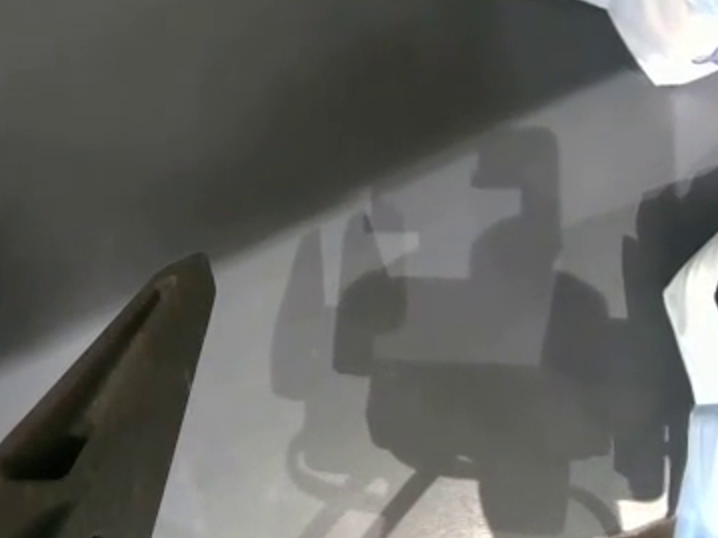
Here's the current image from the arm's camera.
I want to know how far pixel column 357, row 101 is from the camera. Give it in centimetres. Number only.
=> 24.9
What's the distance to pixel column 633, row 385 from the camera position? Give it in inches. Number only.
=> 7.8
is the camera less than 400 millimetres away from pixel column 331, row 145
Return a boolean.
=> True
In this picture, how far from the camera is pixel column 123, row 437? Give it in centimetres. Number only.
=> 9.5
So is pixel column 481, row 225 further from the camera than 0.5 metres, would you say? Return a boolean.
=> False
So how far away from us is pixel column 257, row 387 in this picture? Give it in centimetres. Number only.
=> 23.5
